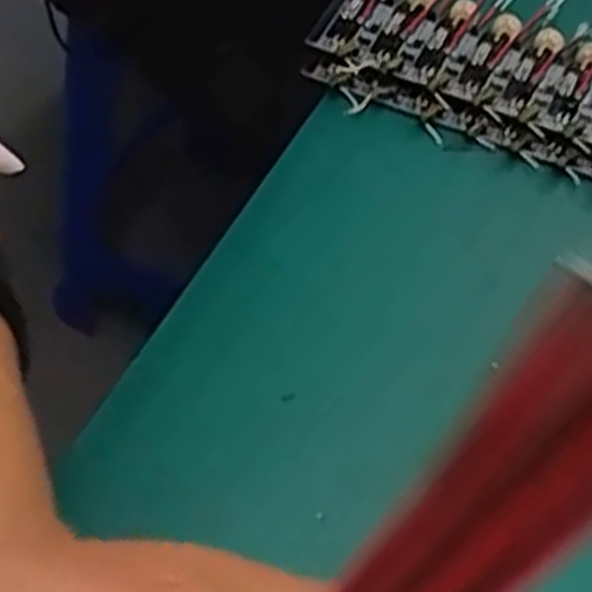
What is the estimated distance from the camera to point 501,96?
1.102ft

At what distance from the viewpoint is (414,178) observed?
33.9 cm

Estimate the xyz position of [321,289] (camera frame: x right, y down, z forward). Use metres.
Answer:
(0.009, -0.002, 0.323)

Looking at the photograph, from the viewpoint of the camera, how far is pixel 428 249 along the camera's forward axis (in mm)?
332

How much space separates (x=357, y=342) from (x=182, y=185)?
899 mm

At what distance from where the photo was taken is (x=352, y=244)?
0.328m

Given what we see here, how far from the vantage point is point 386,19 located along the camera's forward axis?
35.9 centimetres

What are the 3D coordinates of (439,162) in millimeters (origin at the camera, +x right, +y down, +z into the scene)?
(48, -44, 340)

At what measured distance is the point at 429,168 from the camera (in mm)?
339

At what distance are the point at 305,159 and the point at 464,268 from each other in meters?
0.062

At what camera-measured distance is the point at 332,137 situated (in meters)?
0.344

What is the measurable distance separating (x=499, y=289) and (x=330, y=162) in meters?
0.069

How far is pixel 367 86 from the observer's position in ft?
1.140

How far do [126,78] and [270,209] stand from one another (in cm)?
68.2

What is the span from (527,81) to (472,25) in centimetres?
3.2

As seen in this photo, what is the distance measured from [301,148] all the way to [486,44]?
0.075 metres

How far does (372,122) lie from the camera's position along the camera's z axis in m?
0.347

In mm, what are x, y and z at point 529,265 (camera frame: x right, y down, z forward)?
(75, -10, 328)
